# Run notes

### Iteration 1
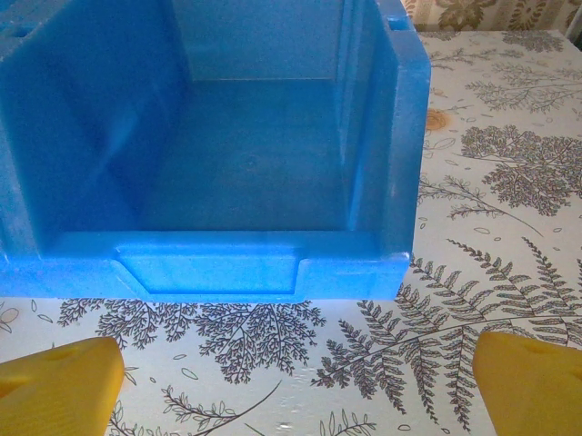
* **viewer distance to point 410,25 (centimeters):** 13

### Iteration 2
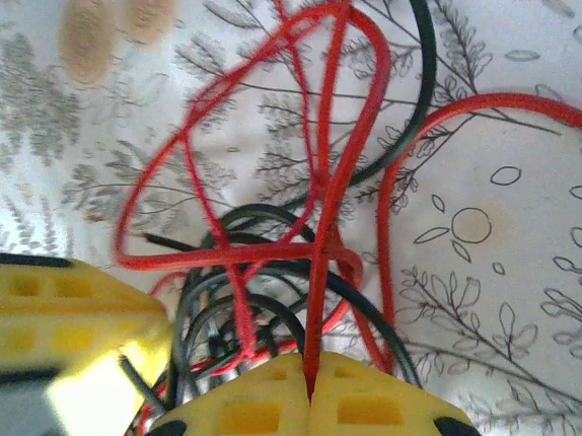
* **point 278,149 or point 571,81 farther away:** point 278,149
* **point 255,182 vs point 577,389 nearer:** point 577,389
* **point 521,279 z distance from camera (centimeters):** 9
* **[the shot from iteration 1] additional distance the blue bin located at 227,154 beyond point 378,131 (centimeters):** 12
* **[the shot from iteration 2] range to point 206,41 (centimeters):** 14
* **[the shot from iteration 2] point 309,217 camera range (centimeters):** 12
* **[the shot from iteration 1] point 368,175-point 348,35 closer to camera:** point 368,175
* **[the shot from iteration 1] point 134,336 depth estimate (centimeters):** 17
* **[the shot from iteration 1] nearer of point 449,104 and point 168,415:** point 168,415
